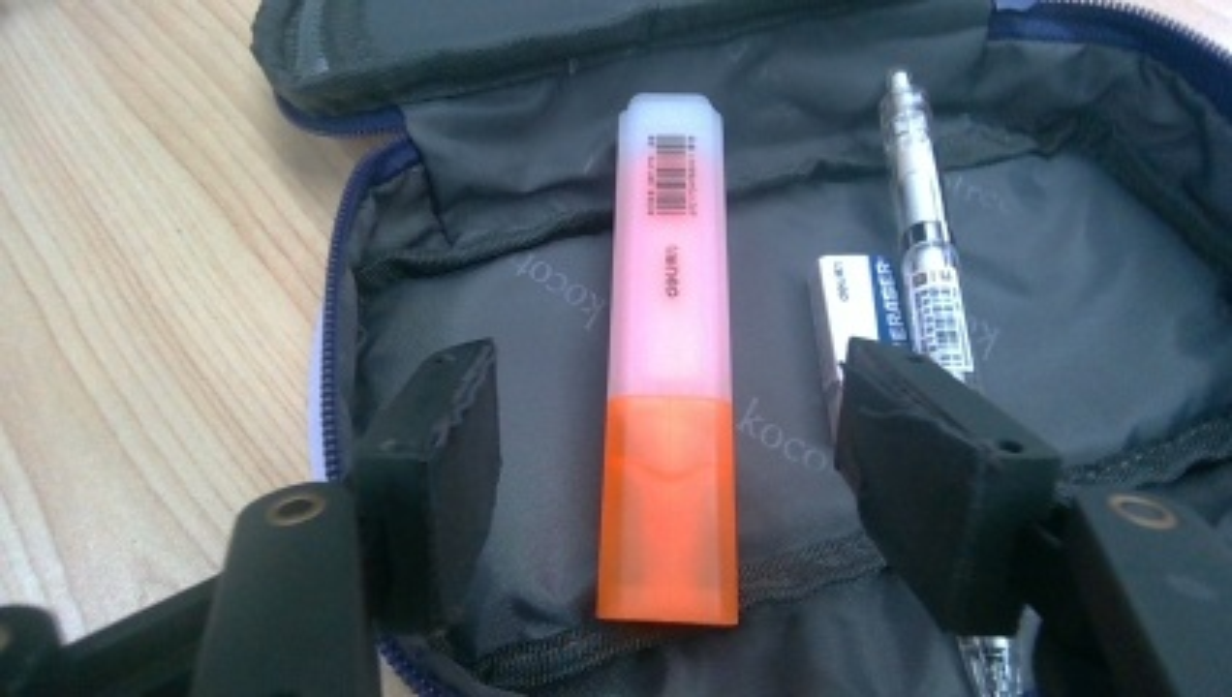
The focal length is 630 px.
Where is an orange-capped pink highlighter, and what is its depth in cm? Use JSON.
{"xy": [669, 469], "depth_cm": 9.7}
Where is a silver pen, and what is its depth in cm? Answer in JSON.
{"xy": [931, 254], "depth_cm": 13.5}
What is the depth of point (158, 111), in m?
0.185
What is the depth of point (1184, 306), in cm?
14.6
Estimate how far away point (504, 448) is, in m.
0.130
